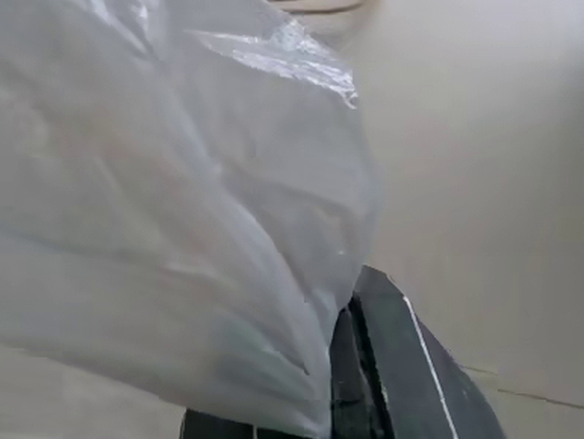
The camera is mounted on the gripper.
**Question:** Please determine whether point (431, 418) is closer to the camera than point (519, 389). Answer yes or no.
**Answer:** Yes.

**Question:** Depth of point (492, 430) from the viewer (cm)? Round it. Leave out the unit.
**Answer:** 6

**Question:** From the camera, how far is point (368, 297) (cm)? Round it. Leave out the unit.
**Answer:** 7

